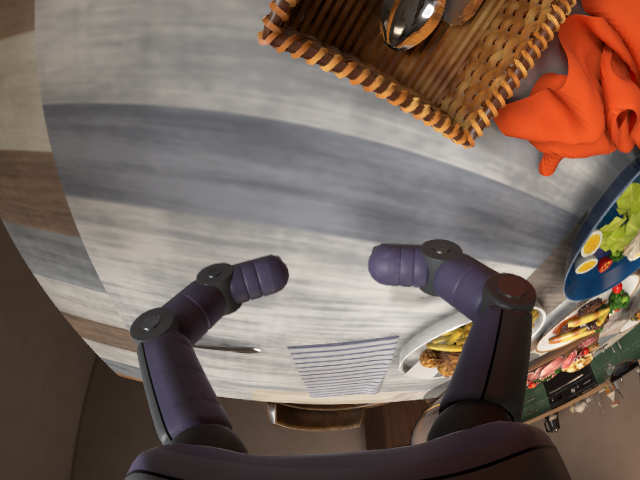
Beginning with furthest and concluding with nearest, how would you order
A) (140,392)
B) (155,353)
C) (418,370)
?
(140,392) → (418,370) → (155,353)

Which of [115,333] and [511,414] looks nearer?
[511,414]

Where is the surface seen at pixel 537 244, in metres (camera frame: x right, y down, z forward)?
(0.228, 0.005, 0.247)

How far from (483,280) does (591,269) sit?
1.239ft

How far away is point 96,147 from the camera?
15.4 centimetres

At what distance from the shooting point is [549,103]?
0.130m

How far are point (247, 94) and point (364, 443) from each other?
3.250m

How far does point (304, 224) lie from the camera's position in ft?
0.710

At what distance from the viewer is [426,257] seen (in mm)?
105

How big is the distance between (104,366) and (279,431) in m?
1.957

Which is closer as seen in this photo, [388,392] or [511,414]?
[511,414]

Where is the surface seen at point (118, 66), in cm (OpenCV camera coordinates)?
(-11.7, -10.1, 12.0)

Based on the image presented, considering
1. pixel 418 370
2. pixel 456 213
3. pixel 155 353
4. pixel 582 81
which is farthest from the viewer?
pixel 418 370

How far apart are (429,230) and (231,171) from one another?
0.519 ft

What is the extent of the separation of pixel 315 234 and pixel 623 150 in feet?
0.887

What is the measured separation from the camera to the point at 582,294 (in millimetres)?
285

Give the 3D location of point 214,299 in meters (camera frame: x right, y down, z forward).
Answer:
(-0.039, 0.022, 0.101)

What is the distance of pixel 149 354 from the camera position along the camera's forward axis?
7.1 cm

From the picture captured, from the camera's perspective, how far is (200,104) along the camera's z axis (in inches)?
5.74

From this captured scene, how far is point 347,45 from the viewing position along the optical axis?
4.89 inches

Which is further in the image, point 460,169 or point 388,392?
point 388,392

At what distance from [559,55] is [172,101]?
0.810 ft

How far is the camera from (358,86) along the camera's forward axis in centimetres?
14.4
